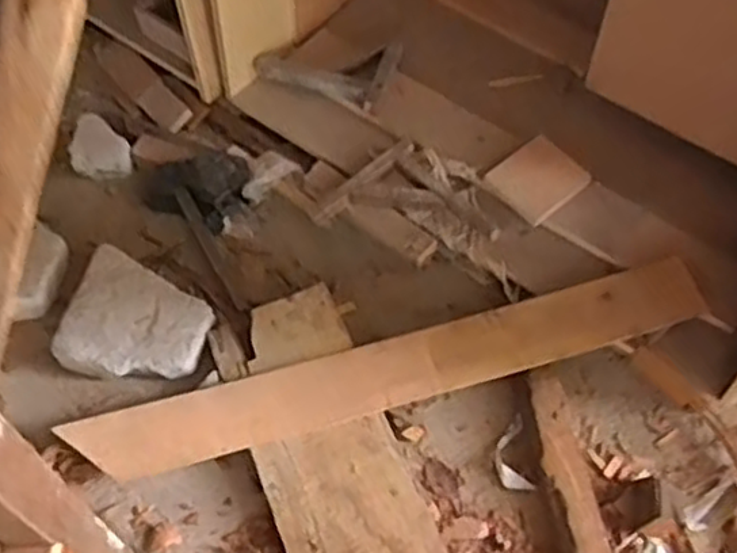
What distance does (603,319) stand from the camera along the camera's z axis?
3.969ft

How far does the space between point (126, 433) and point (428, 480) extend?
405mm

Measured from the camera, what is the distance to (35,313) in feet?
4.11

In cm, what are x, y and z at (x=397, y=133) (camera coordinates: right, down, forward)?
(4.6, -22.6, 136.7)

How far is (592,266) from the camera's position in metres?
1.30

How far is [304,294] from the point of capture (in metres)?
1.26

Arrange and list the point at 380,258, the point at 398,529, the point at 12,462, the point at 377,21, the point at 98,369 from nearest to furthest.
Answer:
the point at 12,462 → the point at 398,529 → the point at 98,369 → the point at 380,258 → the point at 377,21

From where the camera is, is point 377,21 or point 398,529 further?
point 377,21

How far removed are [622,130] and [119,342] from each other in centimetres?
86.8

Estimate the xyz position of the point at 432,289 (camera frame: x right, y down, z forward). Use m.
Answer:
(0.098, 0.020, 1.311)

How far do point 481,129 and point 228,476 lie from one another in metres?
0.65

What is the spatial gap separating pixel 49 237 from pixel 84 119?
241mm

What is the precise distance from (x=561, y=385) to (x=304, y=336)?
0.37m

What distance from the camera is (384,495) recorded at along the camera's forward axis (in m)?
1.10

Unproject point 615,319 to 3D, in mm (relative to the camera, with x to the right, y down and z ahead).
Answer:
(346, 60, 1210)

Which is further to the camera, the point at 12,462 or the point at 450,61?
the point at 450,61

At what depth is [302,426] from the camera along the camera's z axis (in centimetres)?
117.1

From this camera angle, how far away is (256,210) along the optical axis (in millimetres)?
1366

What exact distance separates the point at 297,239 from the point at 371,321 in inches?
6.98

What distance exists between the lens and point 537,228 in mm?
1311

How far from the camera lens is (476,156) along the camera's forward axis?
133.9 centimetres

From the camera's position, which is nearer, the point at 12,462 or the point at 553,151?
the point at 12,462

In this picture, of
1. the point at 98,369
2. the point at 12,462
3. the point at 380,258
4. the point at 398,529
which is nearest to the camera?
the point at 12,462
